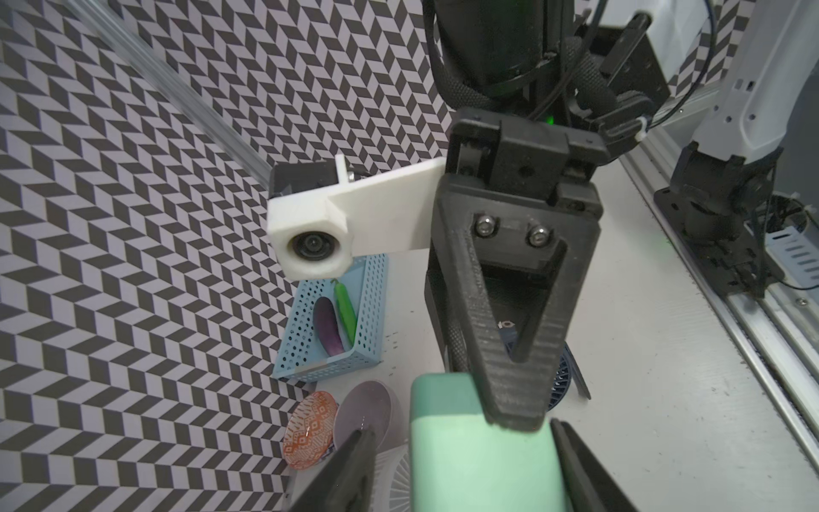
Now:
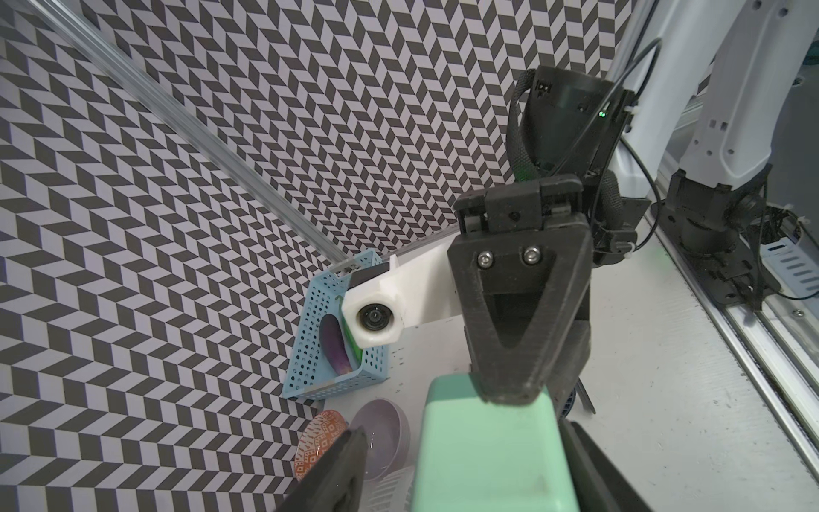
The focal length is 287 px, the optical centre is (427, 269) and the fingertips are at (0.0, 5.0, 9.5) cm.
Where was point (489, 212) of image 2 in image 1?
[500, 156]
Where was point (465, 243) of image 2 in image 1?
[459, 190]
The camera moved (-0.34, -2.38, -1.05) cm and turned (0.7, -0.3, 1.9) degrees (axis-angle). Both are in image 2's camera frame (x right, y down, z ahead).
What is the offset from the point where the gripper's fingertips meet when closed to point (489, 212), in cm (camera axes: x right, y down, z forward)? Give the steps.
In image 1: (500, 156)
Lens distortion: small
With the camera's turn undone = (500, 156) rotated by (-0.7, 0.3, -1.9) degrees = (498, 158)
Disparity in y = 158 - 212 = -54 px
Pixels from centre = 158 - 269 = -111 px
Depth = (focal length * move down - pixels from centre * move ahead) / disparity = (287 * (-2.38) - (-111) * (-1.05)) / (-54) = (-683.06 - 116.55) / (-54) = -799.61 / (-54) = 14.8 cm
Right of the camera = (x - centre x) * depth / focal length = (489 - 427) * 14.8 / 287 = 3.2 cm
Down from the camera = (y - centre y) * depth / focal length = (212 - 269) * 14.8 / 287 = -2.9 cm
From the fingertips = (right, down, depth) - fingertips = (3.2, -2.9, 14.8) - (0.0, 5.0, 9.5) = (3.2, -7.9, 5.3) cm
Between the fingers? no
